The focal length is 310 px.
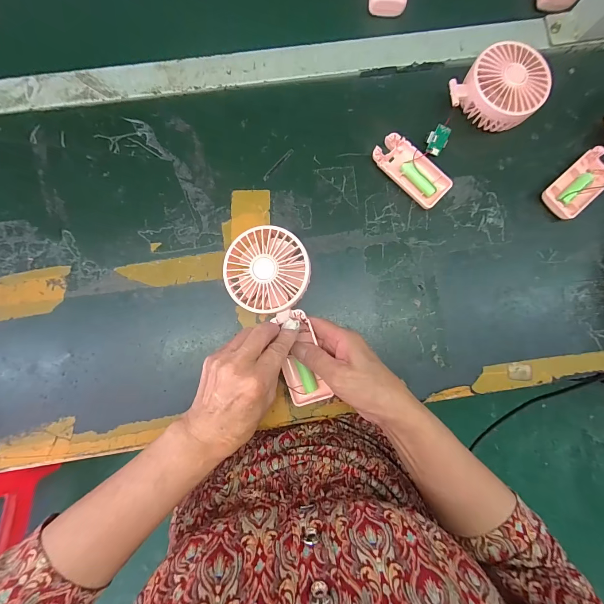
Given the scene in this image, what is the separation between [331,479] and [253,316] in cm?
19.5

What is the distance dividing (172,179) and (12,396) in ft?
0.974

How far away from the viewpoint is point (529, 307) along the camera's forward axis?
0.363 meters

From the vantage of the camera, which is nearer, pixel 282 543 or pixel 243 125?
pixel 282 543

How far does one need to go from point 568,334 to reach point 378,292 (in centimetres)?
22.5

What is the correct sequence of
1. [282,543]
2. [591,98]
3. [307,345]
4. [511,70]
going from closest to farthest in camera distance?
[282,543] → [307,345] → [511,70] → [591,98]

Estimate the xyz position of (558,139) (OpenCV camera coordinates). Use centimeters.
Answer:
(32.0, -20.2, 38.9)

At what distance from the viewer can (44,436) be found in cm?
33.1

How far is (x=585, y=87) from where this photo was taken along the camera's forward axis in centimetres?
39.6

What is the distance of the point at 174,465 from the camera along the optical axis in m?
0.257

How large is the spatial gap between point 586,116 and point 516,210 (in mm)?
158

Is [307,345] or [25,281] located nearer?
[307,345]

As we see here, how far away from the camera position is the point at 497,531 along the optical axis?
0.886 ft

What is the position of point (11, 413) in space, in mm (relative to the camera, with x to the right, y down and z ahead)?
(-312, 120, 335)

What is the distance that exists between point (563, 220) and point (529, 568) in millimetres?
359

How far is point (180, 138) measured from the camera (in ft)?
1.216

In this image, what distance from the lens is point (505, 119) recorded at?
0.350 metres

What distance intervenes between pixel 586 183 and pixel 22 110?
2.192 feet

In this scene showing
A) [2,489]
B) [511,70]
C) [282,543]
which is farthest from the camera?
[2,489]

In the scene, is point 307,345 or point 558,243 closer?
point 307,345

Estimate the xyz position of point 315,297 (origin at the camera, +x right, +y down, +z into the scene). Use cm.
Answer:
(1.5, -0.5, 35.9)

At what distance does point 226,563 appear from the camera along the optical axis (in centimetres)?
21.6

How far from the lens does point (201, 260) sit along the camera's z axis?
354mm
